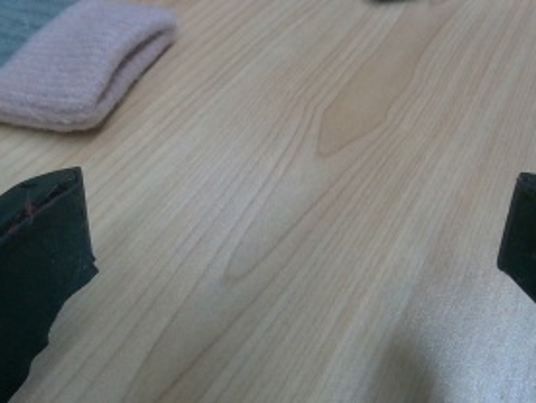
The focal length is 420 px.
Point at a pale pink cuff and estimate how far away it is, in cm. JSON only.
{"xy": [57, 88], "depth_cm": 16.2}
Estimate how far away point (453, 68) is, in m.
0.189
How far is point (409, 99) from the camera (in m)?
0.176
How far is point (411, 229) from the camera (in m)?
0.135
